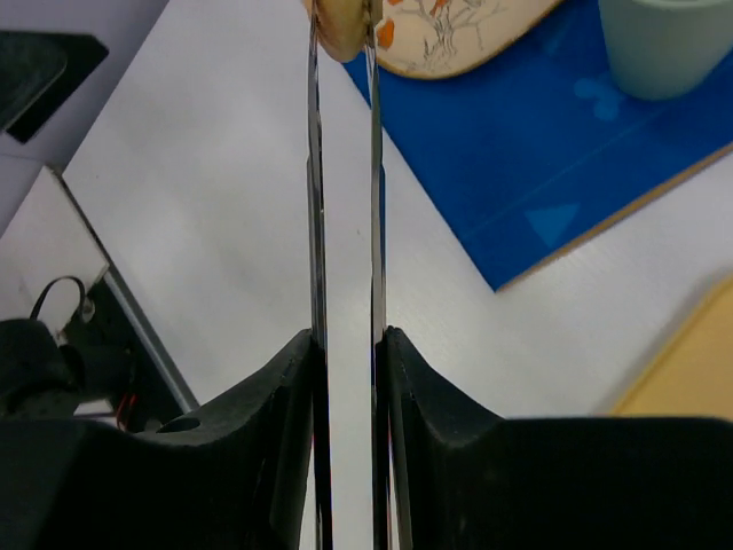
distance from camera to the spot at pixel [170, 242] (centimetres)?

Approx. 47.0 centimetres

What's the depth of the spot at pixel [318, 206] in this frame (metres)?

Approx. 0.389 metres

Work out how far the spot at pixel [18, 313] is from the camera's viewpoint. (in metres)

Approx. 0.576 metres

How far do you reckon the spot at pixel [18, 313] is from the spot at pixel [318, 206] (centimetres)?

Approx. 46.1 centimetres

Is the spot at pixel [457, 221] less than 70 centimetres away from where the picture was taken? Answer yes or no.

Yes

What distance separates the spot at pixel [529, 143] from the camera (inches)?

Approx. 12.5 inches

